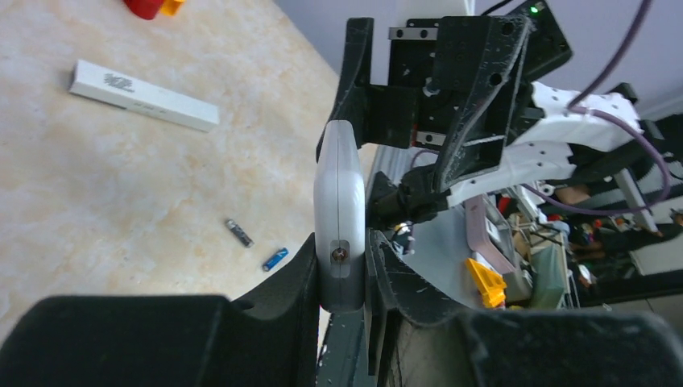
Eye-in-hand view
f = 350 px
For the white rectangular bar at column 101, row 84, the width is 33 millimetres.
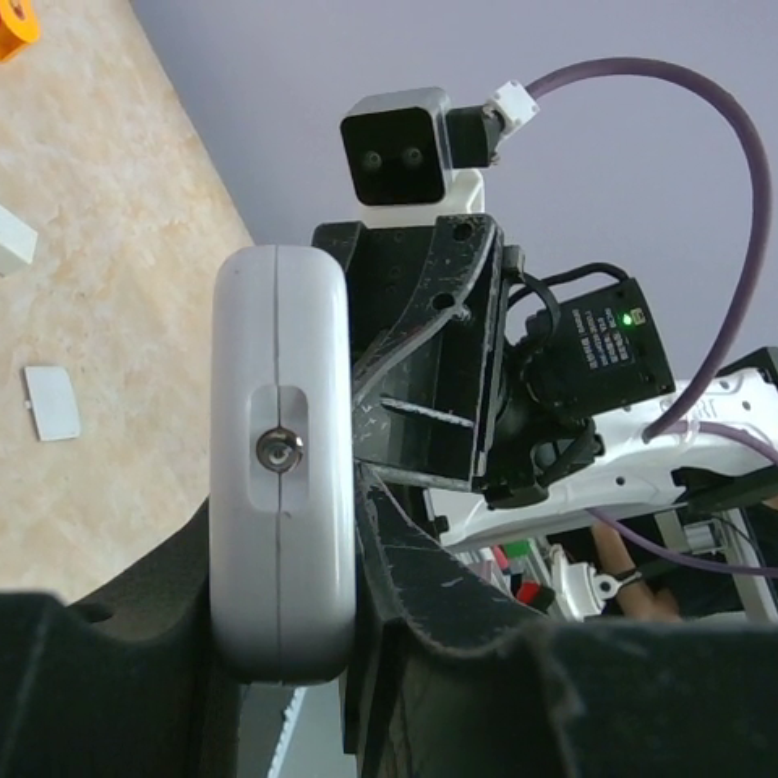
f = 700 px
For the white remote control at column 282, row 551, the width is 16 millimetres.
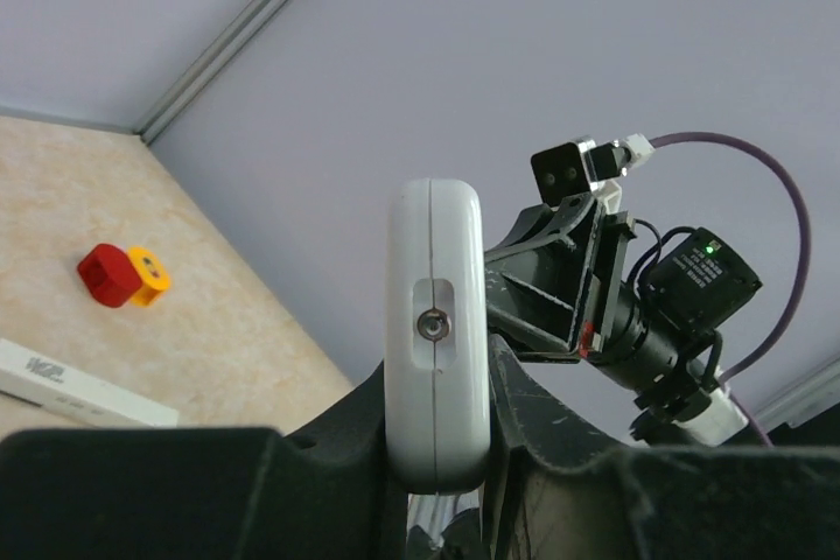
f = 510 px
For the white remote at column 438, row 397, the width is 17 millimetres.
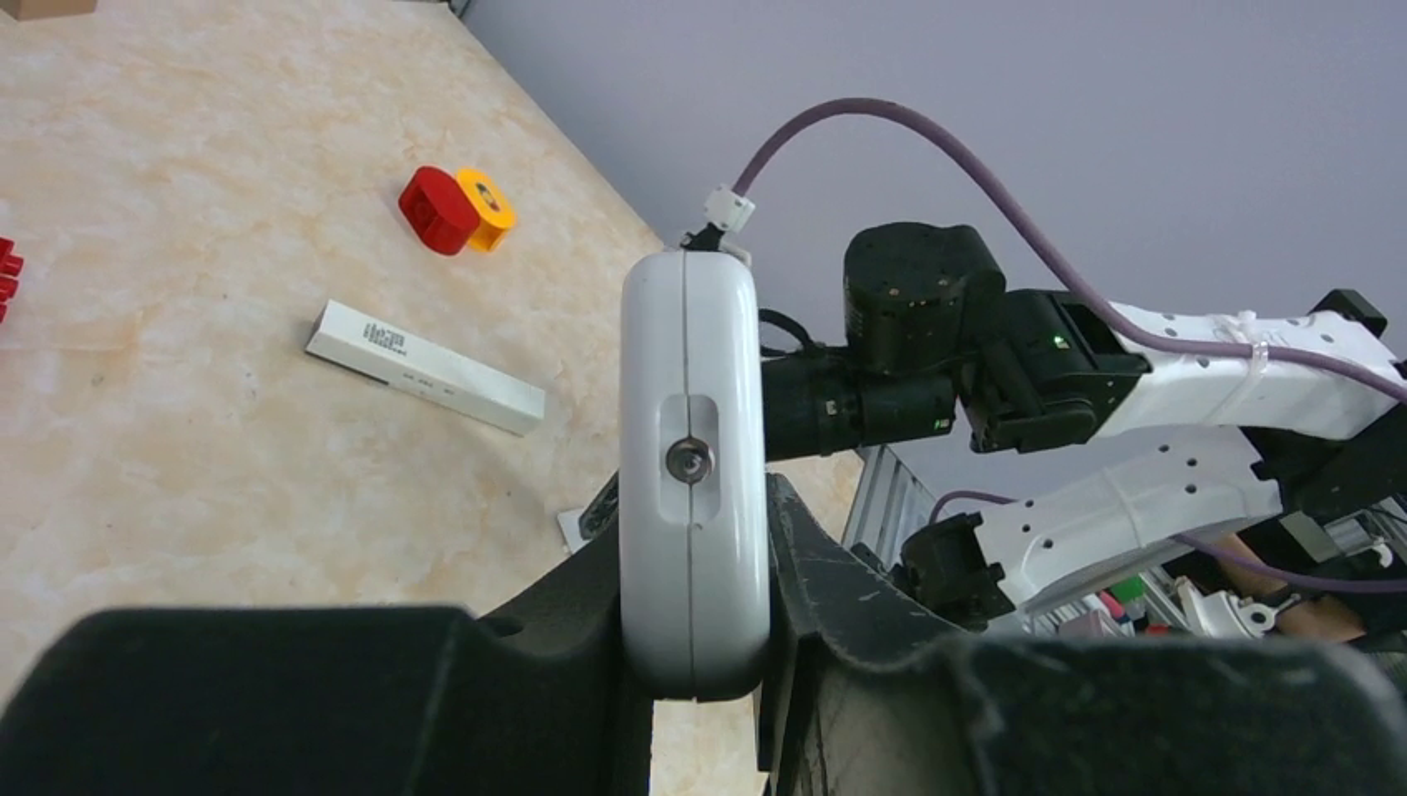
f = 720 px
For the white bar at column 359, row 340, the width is 35 millimetres.
